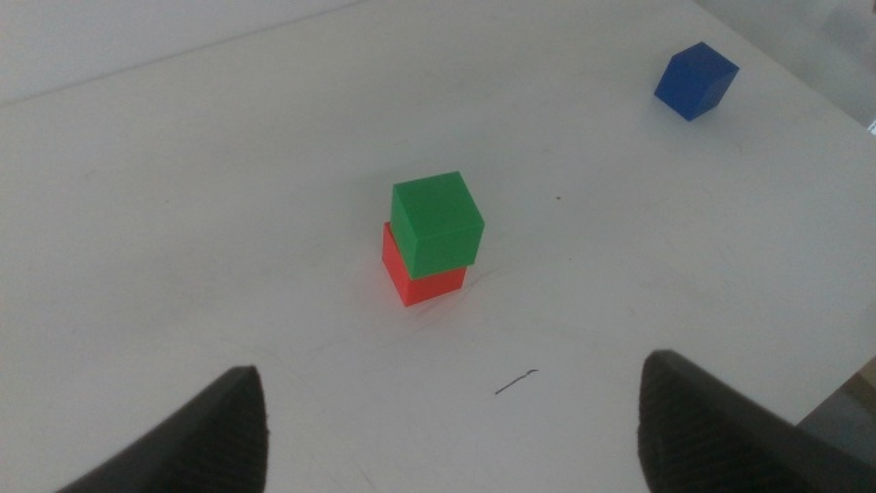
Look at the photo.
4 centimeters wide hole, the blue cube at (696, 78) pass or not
Nope.

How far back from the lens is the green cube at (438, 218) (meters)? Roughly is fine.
0.42

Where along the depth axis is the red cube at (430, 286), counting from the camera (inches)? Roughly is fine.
19

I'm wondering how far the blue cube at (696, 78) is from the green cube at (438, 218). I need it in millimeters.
366

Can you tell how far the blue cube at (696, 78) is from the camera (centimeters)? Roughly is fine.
63

